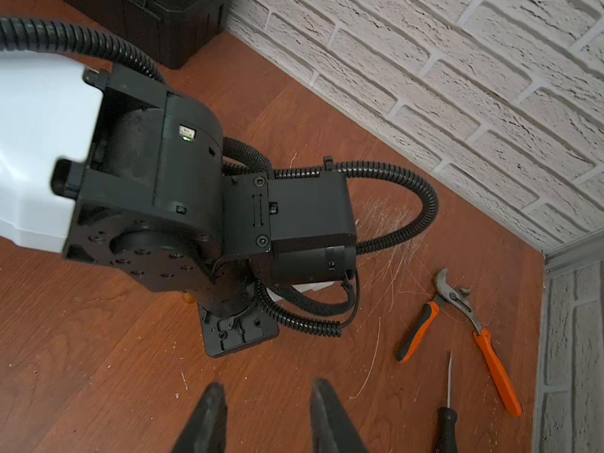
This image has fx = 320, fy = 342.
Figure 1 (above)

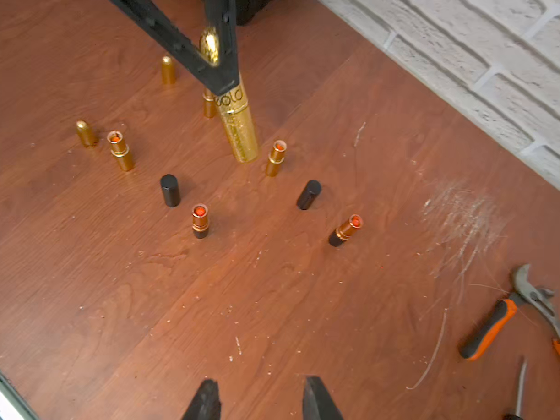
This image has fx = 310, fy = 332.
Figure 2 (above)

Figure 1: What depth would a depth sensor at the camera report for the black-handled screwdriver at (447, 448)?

About 418 mm

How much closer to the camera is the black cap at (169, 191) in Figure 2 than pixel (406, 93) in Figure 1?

254 mm

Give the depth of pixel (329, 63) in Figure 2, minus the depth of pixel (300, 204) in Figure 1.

372 mm

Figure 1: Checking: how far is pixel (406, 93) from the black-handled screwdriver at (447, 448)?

About 521 mm

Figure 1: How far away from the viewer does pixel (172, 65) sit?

About 546 mm

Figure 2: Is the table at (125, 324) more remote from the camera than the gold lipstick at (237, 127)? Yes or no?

Yes

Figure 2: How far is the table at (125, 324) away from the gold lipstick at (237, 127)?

About 261 mm

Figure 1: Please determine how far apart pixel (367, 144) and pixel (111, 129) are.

About 557 mm

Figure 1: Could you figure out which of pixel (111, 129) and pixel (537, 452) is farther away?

Pixel (537, 452)

